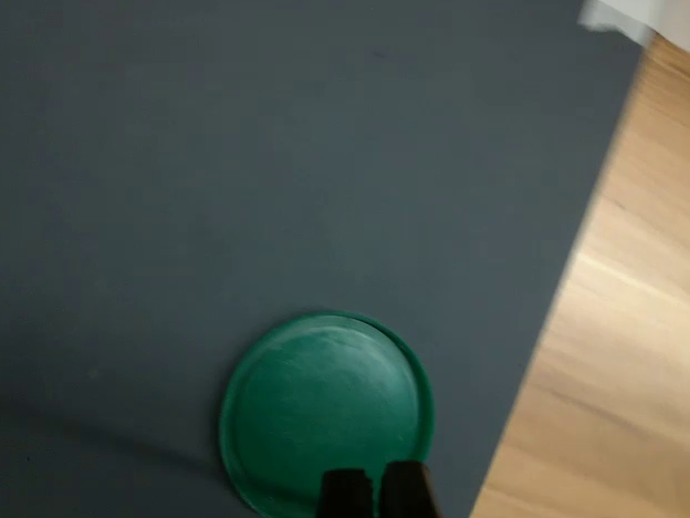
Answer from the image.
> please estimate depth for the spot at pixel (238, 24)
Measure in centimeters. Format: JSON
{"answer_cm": 27.7}
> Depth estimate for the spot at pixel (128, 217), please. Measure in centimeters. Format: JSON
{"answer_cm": 27.0}
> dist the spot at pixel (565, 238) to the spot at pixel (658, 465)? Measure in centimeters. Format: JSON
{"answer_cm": 12.1}
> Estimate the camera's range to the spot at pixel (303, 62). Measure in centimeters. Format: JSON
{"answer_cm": 28.4}
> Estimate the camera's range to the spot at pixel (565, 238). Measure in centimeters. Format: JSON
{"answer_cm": 31.4}
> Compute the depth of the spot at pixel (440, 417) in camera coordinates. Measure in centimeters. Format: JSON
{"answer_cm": 29.8}
